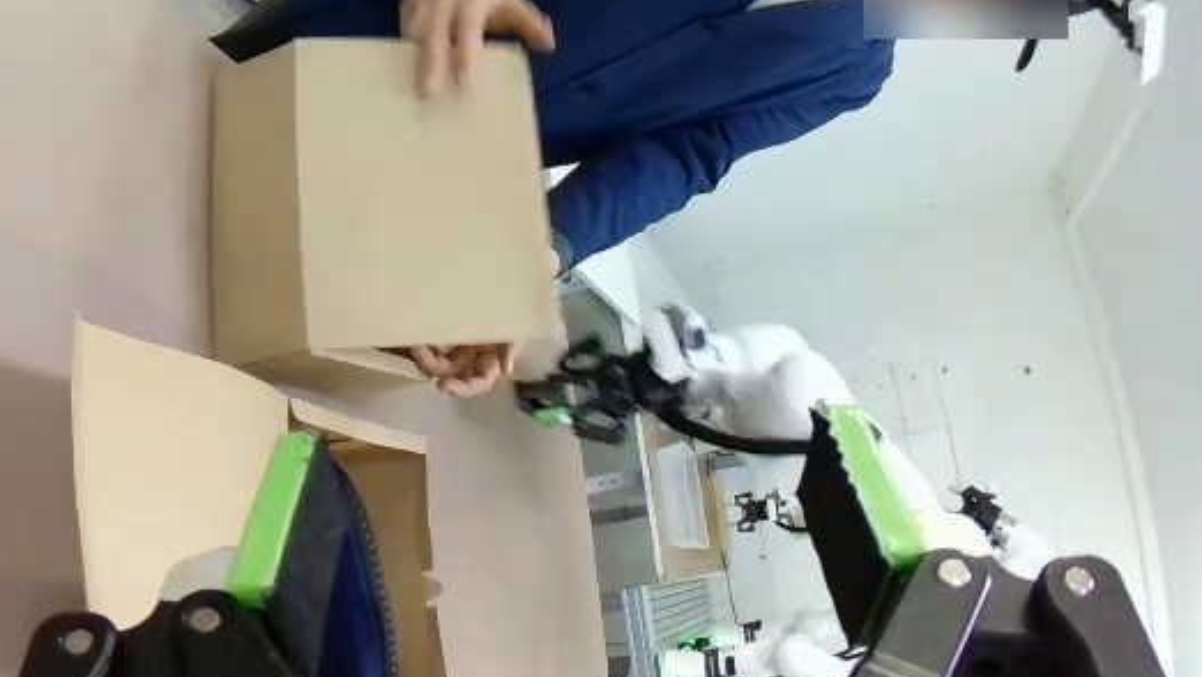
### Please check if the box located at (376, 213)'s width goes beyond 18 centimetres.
Yes

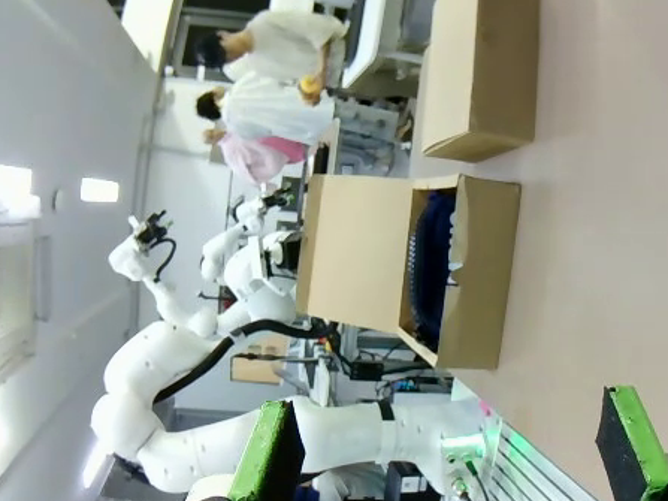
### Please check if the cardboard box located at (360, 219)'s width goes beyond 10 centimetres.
Yes

